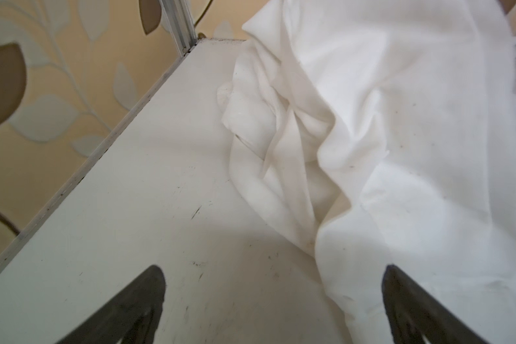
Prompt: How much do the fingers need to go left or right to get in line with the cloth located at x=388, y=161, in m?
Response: That's 0.076 meters right.

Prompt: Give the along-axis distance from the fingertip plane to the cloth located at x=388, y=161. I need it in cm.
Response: 6.2 centimeters forward.

